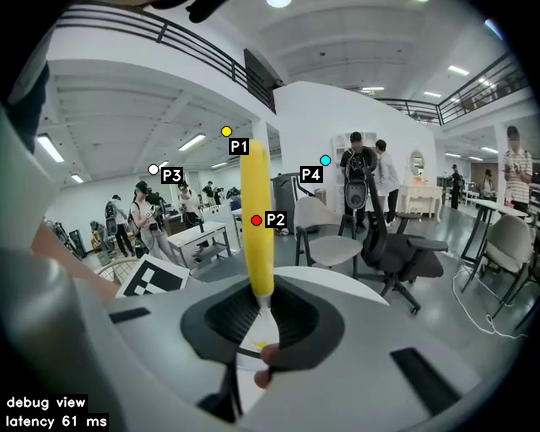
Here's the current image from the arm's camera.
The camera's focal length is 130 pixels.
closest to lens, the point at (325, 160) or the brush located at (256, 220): The brush located at (256, 220).
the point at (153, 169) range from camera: 4.41 m.
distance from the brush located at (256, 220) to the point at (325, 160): 3.06 m.
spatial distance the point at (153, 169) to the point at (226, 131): 4.21 m.
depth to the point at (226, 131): 3.07 m.
